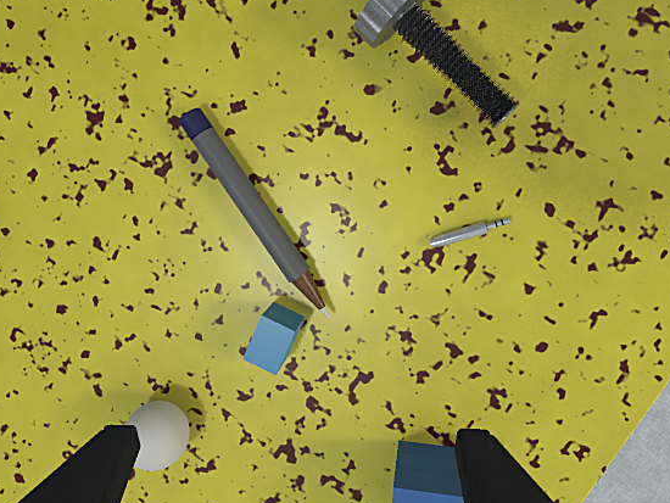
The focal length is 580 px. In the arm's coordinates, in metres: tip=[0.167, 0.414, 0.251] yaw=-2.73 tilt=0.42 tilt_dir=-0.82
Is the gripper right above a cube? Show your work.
Cube: at (426, 480)
Where the gripper would land: (386, 232)
Offset right in the picture: about 0.026 m
Offset up in the picture: about -0.129 m
Picture right, in the arm's axes = (cos(yaw), sin(yaw)) = (cos(-2.73), sin(-2.73)) = (-0.916, -0.400)
Picture up, in the arm's axes = (-sin(yaw), cos(yaw)) = (0.400, -0.916)
Move = offset right * picture right + offset up * picture up = 0.026 * (-0.916, -0.400) + (-0.129) * (0.400, -0.916) = (-0.075, 0.108) m
Target = tip + move = (0.167, 0.414) + (-0.075, 0.108) = (0.092, 0.522) m
Distance to move = sqrt((-0.075)^2 + 0.108^2) = 0.131 m
Lined up (within 0.02 m)? 0.131 >= 0.02, so no
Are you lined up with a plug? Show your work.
Plug: at (465, 233)
Where the gripper would land: (386, 232)
Offset right in the picture: about 0.046 m
Offset up in the picture: about 0.003 m
Picture right, in the arm's axes = (cos(yaw), sin(yaw)) = (cos(-2.73), sin(-2.73)) = (-0.916, -0.400)
Picture up, in the arm's axes = (-sin(yaw), cos(yaw)) = (0.400, -0.916)
Move = offset right * picture right + offset up * picture up = 0.046 * (-0.916, -0.400) + 0.003 * (0.400, -0.916) = (-0.041, -0.021) m
Target = tip + move = (0.167, 0.414) + (-0.041, -0.021) = (0.126, 0.393) m
Distance to move = sqrt((-0.041)^2 + (-0.021)^2) = 0.046 m
Lined up (within 0.02 m)? 0.046 >= 0.02, so no
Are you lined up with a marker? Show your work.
Marker: at (251, 205)
Where the gripper would land: (386, 232)
Offset right in the picture: about -0.078 m
Offset up in the picture: about 0.017 m
Picture right, in the arm's axes = (cos(yaw), sin(yaw)) = (cos(-2.73), sin(-2.73)) = (-0.916, -0.400)
Picture up, in the arm's axes = (-sin(yaw), cos(yaw)) = (0.400, -0.916)
Move = offset right * picture right + offset up * picture up = -0.078 * (-0.916, -0.400) + 0.017 * (0.400, -0.916) = (0.078, 0.016) m
Target = tip + move = (0.167, 0.414) + (0.078, 0.016) = (0.245, 0.430) m
Distance to move = sqrt(0.078^2 + 0.016^2) = 0.080 m
Lined up (within 0.02 m)? 0.080 >= 0.02, so no
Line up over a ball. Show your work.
Ball: at (160, 434)
Where the gripper would land: (386, 232)
Offset right in the picture: about -0.129 m
Offset up in the picture: about -0.118 m
Picture right, in the arm's axes = (cos(yaw), sin(yaw)) = (cos(-2.73), sin(-2.73)) = (-0.916, -0.400)
Picture up, in the arm's axes = (-sin(yaw), cos(yaw)) = (0.400, -0.916)
Move = offset right * picture right + offset up * picture up = -0.129 * (-0.916, -0.400) + (-0.118) * (0.400, -0.916) = (0.071, 0.160) m
Target = tip + move = (0.167, 0.414) + (0.071, 0.160) = (0.238, 0.574) m
Distance to move = sqrt(0.071^2 + 0.160^2) = 0.175 m
Lined up to begin with (within 0.02 m)? 0.175 >= 0.02, so no
